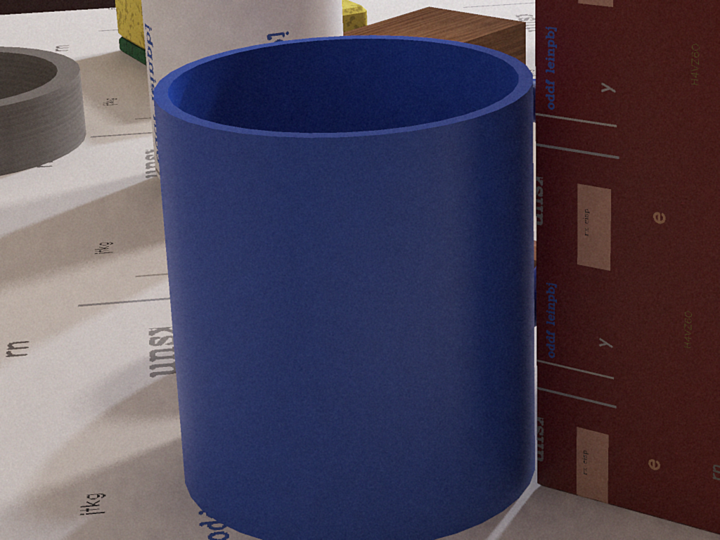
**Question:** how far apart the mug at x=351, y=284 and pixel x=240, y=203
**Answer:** ~1 in

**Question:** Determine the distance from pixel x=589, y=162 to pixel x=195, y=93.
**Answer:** ~4 in

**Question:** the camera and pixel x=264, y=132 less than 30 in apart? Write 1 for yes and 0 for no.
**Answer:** 1

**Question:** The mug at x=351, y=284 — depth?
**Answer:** ~14 in

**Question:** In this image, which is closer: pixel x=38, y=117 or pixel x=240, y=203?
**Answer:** pixel x=240, y=203

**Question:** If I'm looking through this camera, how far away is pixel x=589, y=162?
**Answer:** ~15 in

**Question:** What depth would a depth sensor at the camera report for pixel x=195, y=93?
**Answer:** ~16 in

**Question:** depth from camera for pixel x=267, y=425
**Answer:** ~15 in

